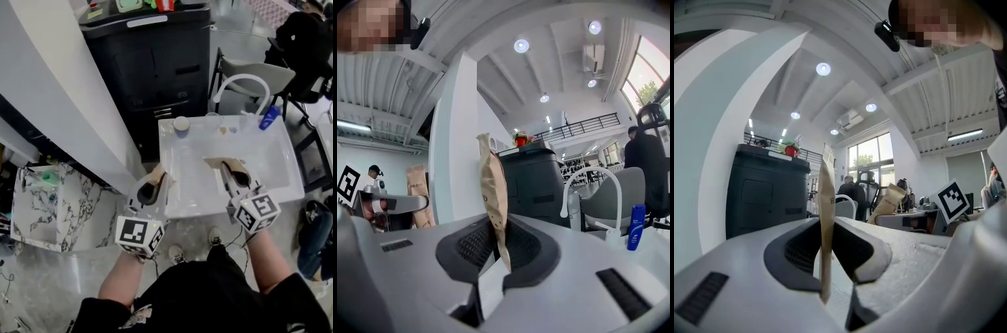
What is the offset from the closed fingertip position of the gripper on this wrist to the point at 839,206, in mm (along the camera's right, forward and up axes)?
(0, 666, -281)

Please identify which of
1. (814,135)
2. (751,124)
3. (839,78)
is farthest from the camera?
(814,135)

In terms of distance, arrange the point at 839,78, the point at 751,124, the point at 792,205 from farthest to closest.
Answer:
the point at 751,124 > the point at 839,78 > the point at 792,205

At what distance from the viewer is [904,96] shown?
5.276 feet

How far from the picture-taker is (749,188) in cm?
36.0

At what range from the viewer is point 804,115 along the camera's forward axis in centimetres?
557.6

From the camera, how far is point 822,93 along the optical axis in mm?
4369

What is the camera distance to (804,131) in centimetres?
602.6

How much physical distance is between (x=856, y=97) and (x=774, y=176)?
5720 mm

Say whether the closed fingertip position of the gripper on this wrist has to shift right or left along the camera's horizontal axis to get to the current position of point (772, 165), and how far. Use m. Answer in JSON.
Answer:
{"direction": "left", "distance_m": 0.359}

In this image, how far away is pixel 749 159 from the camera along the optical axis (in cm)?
37.4

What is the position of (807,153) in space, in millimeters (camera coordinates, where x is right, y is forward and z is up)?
(-2193, 6300, 908)

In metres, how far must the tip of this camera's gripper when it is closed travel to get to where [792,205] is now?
0.530

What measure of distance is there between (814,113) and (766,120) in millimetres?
2994

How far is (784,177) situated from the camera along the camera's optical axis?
51.0 centimetres

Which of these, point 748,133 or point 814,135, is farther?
point 814,135

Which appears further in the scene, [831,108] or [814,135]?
[814,135]

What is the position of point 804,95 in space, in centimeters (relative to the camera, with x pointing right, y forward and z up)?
(-177.7, 432.9, 379.2)

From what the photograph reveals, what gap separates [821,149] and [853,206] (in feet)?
22.066

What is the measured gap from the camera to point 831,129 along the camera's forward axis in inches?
263.22

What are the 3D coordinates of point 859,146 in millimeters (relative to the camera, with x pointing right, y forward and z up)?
(1368, 6879, 1442)

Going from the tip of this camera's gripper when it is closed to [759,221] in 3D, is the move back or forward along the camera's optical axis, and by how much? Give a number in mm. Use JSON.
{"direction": "forward", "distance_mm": 252}

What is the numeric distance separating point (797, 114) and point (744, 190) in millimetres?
5874

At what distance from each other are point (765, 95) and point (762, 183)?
6480 millimetres

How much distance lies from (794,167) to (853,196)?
94.4 centimetres

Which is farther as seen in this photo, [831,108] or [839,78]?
[831,108]

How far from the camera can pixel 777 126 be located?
16.190 feet
